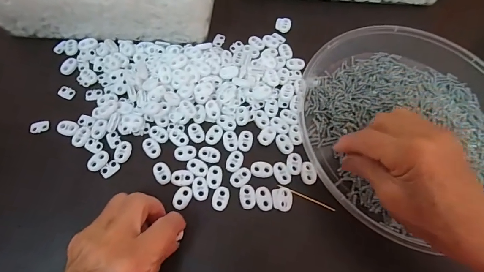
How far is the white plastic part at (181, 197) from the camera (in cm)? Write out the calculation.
Opposite edges: (188, 186), (175, 209)
True span ≈ 2.5 cm
Span in the image = sqrt((188 - 175)^2 + (209 - 186)^2) = 26 px
Focal length ≈ 310 px
Distance from the camera = focal length * true span / span in the image = 310 * 2.5 / 26 = 29.8 cm
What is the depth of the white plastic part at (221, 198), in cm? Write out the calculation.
Opposite edges: (220, 186), (220, 211)
True span ≈ 2.4 cm
Span in the image = 211 - 186 = 25 px
Distance from the camera = focal length * true span / span in the image = 310 * 2.4 / 25 = 29.8 cm
